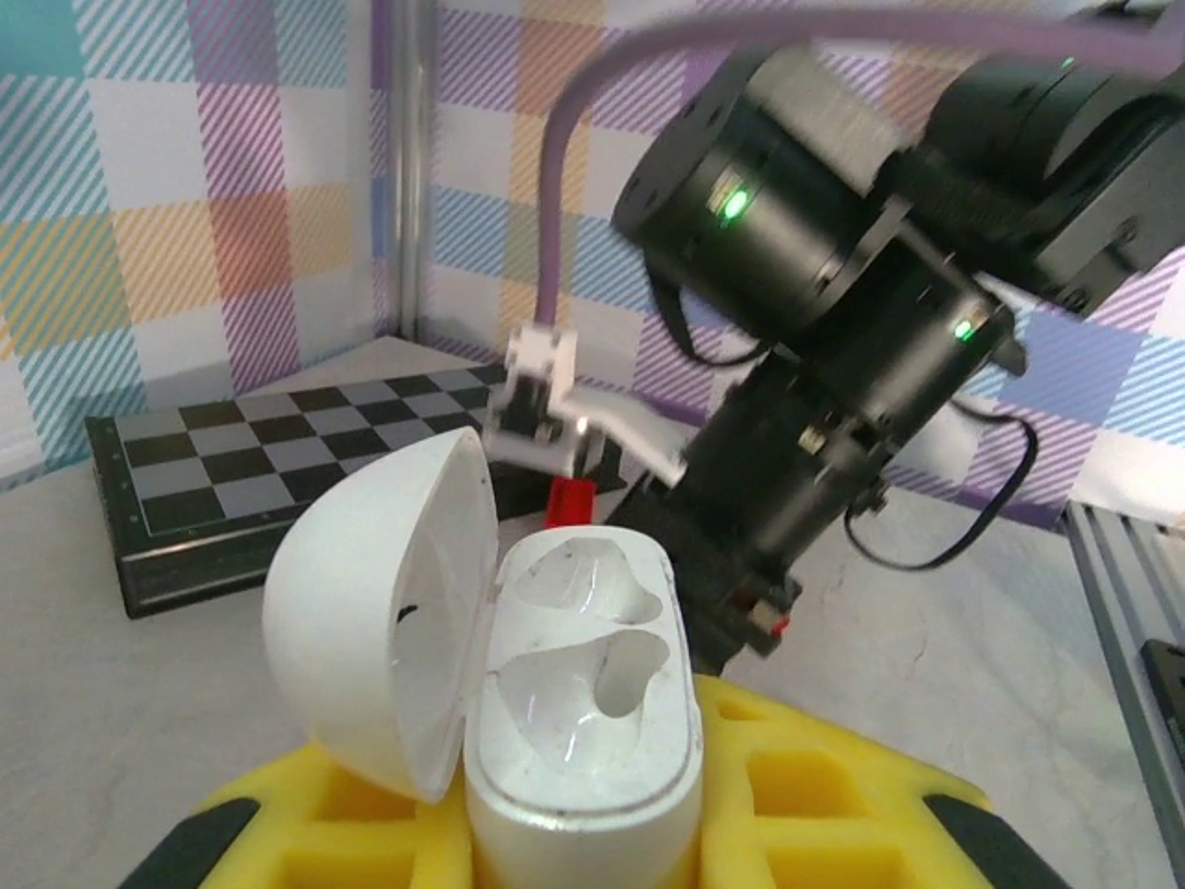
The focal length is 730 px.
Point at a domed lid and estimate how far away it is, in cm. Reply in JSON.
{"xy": [380, 612], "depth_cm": 5.2}
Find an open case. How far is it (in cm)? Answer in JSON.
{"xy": [584, 732], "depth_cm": 6.2}
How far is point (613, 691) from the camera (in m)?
0.069
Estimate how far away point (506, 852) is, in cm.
5.5
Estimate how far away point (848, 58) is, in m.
0.619
